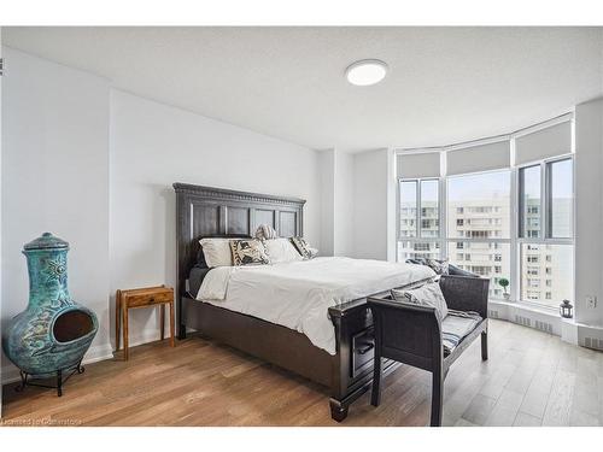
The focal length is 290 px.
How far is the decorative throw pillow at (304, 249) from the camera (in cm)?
391.6
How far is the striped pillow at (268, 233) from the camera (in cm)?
368.2
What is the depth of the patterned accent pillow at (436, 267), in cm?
384.8
